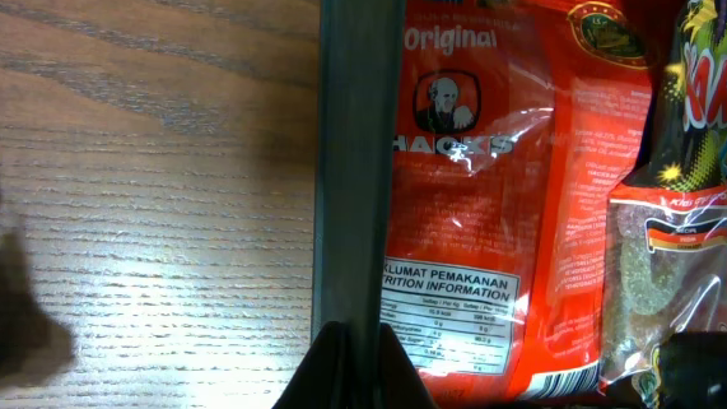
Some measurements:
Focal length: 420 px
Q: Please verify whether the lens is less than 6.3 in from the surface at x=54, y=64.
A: Yes.
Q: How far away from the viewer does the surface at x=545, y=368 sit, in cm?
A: 12.3 cm.
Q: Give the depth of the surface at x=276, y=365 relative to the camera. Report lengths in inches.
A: 5.9 in.
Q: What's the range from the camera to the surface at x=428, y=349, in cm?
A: 12.1 cm.
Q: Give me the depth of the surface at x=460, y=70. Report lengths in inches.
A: 4.2 in.
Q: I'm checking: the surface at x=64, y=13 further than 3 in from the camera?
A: Yes.
